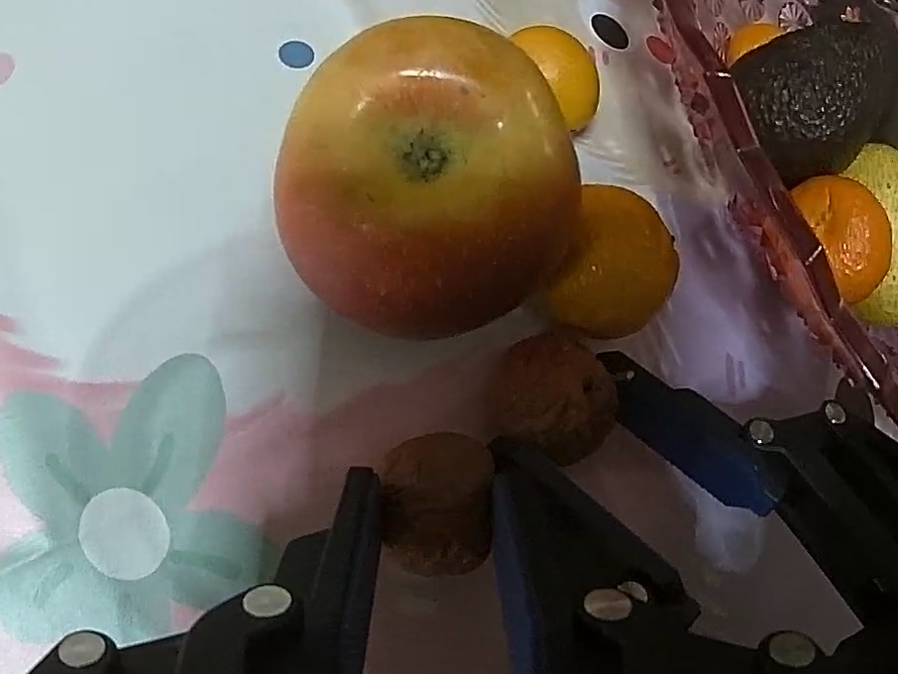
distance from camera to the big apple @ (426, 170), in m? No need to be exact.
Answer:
0.11 m.
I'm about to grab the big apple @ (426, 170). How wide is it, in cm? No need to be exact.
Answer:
6 cm.
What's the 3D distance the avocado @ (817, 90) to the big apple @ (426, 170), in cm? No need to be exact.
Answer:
15 cm.
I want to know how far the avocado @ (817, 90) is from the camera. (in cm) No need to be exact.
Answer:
16 cm.
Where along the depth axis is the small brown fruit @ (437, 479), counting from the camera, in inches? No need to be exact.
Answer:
5 in.
